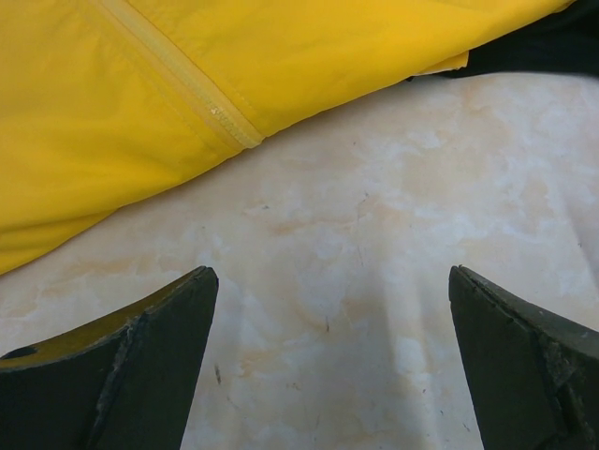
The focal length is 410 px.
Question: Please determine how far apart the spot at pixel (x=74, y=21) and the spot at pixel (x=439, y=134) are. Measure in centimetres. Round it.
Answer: About 22 centimetres.

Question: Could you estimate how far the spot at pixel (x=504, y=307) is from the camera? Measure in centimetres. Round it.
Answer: About 10 centimetres.

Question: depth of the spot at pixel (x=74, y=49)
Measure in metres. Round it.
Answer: About 0.23 metres.

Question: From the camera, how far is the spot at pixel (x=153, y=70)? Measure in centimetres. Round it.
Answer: About 22 centimetres.

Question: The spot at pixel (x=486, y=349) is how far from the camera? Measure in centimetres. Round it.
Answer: About 11 centimetres.

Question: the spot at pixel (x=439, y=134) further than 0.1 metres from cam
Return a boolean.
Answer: True

